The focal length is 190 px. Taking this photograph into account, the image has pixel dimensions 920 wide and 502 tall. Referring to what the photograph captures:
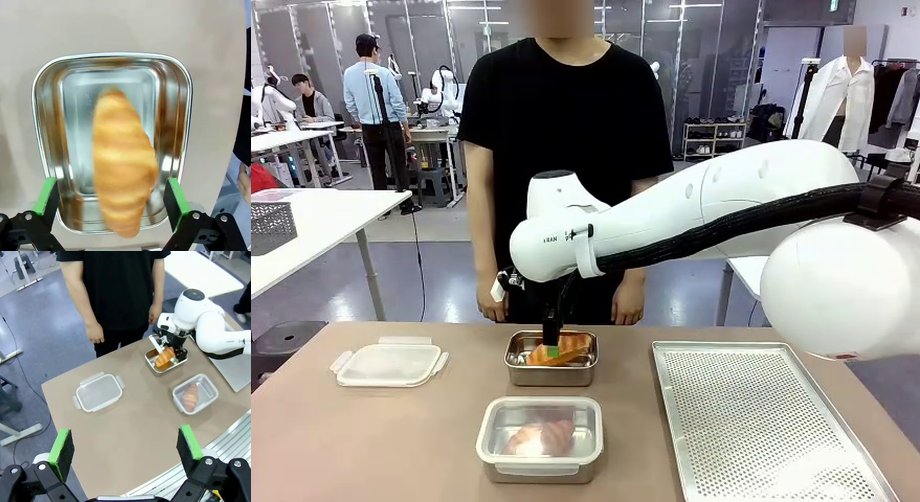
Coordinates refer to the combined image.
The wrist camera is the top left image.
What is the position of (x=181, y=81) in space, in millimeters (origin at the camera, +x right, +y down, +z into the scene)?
(48, -37, 153)

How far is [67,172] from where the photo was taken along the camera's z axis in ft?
0.674

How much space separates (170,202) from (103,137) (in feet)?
0.229

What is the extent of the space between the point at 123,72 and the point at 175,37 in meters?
0.069

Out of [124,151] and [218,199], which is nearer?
[124,151]

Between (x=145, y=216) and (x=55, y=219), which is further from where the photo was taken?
(x=55, y=219)

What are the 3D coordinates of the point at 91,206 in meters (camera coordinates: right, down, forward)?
(-0.042, 0.101, 0.219)

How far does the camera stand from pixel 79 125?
199 millimetres

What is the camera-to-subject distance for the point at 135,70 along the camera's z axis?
0.185m

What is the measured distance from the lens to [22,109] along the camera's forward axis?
185 millimetres

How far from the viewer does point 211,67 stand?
19.8cm

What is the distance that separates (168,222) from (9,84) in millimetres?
299

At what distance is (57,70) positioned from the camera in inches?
5.92

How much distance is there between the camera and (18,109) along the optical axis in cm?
18.4

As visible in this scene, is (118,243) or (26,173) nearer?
(26,173)

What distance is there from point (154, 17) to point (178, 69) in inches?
2.90

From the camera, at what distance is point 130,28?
0.571ft
